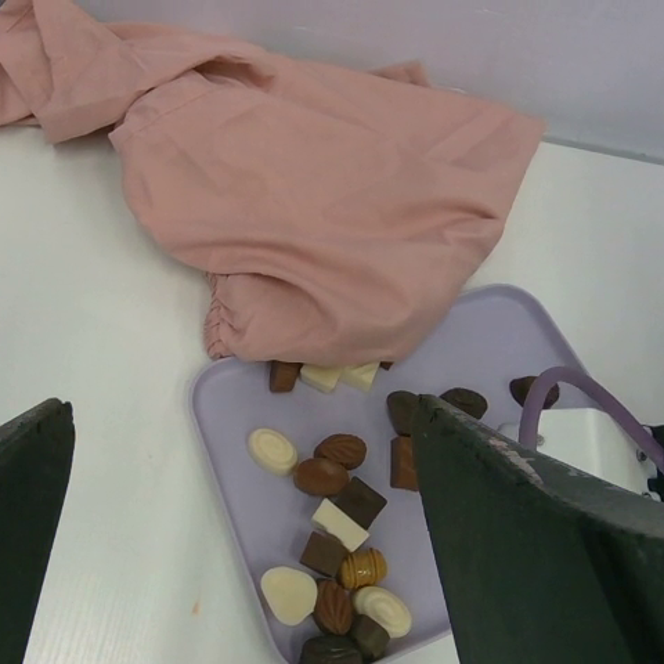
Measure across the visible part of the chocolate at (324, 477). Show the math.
Real span ≈ 3.7 cm
Opposite edges: (293, 477), (349, 477)
Apparent span = 349 - 293 = 56 px
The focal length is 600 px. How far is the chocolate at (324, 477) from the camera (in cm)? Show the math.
Depth = focal length × real span / apparent span = 600 × 3.7 / 56 = 39.6 cm
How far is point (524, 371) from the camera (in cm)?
47.3
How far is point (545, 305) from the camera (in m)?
0.511
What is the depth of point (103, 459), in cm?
40.5
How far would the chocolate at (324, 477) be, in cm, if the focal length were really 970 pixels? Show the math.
Depth = focal length × real span / apparent span = 970 × 3.7 / 56 = 64.1 cm
